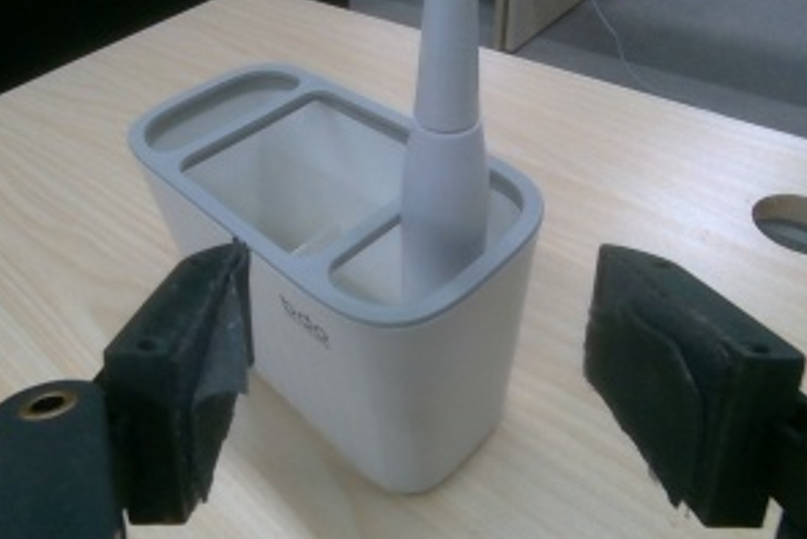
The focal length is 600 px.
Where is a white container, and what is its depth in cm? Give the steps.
Pixel: (266, 151)
Edges: (204, 86), (505, 388)
Apparent size = sqrt((505 - 204)^2 + (388 - 86)^2) = 426 px
Real size ≈ 16.8 cm
Distance = focal length * real size / apparent size = 600 * 16.8 / 426 = 23.7 cm
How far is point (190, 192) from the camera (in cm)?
19.1
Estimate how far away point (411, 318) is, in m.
0.148
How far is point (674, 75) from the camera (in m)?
1.592
